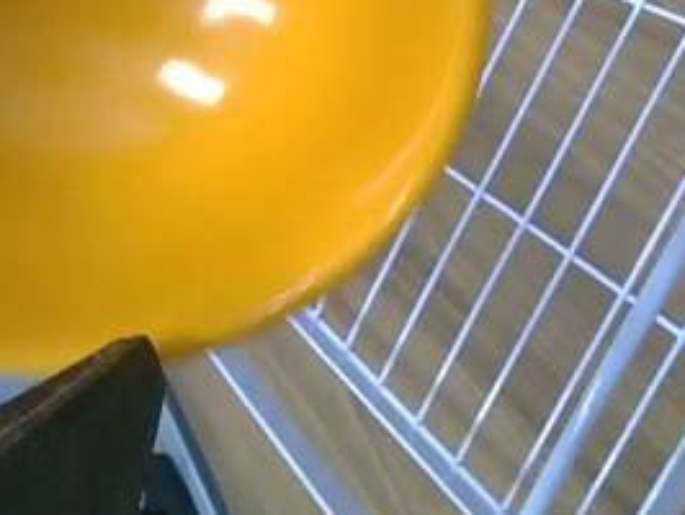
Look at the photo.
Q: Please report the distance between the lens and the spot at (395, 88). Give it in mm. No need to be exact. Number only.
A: 144
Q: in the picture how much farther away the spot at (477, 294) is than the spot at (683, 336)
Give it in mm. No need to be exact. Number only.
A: 96
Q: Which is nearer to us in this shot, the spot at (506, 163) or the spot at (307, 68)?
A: spot at (307, 68)
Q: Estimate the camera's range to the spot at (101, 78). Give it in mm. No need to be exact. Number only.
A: 168
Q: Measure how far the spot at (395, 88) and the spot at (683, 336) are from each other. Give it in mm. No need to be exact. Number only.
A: 217
